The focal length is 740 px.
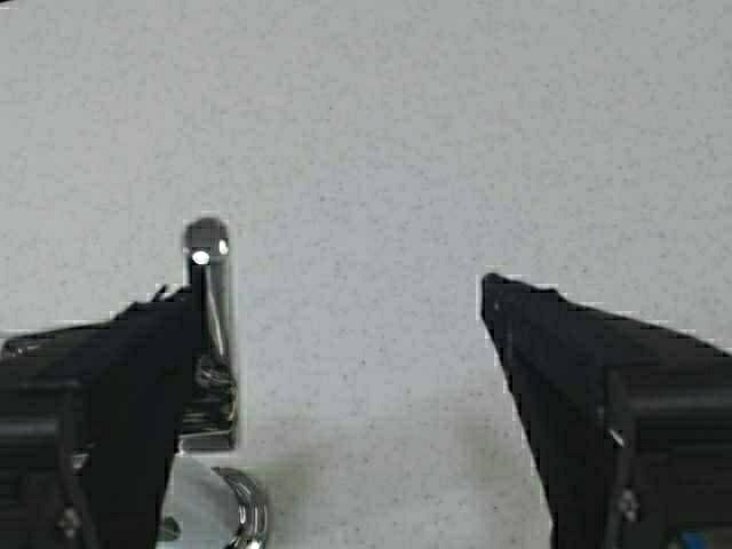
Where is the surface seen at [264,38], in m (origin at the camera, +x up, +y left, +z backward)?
(0.148, 0.090, -0.498)

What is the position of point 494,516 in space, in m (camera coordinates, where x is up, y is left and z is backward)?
(-0.117, -0.044, -0.331)

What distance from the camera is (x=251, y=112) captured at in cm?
46.8

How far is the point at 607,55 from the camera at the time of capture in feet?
1.462

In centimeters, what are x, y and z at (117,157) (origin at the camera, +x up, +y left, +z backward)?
(6.3, 17.8, -46.6)

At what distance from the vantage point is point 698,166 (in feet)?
1.310

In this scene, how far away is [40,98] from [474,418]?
1.211ft

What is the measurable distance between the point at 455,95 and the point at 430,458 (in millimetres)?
220

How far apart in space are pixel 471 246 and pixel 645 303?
0.308ft

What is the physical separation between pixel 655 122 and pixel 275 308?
0.238 metres

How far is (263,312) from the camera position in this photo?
0.398 meters

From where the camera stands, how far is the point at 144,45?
1.680 ft

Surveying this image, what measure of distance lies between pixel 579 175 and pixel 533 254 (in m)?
0.056

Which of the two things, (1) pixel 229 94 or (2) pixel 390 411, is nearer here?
(2) pixel 390 411

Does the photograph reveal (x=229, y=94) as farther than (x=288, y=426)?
Yes

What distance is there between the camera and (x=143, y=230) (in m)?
0.436

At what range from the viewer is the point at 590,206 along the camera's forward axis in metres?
0.398

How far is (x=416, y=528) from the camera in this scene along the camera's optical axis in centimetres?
33.4

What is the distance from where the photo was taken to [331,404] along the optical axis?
368 mm

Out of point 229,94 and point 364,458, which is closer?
point 364,458

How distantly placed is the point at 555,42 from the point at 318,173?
0.553ft
